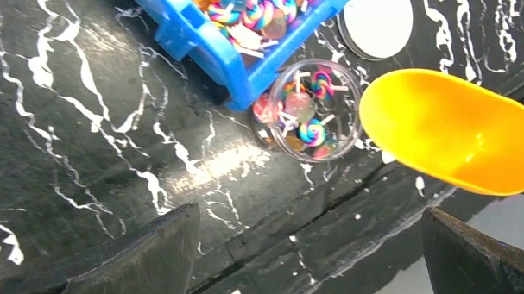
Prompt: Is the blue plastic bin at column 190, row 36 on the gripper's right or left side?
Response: left

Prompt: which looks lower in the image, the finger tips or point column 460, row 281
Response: point column 460, row 281

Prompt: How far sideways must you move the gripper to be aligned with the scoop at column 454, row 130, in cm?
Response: right 9.1 cm

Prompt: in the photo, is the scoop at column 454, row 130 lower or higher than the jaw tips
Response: higher

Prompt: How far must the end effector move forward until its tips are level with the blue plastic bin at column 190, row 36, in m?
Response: 0.106 m

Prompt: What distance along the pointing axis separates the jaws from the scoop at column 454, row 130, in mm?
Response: 88 mm

